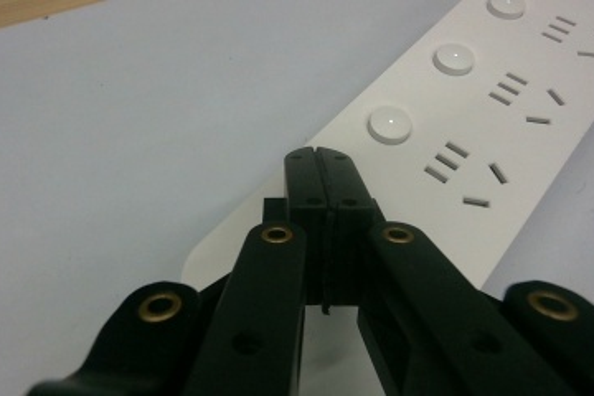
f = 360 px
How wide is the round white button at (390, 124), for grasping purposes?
About 15 mm.
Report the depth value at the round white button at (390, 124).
Estimated at 121 mm.
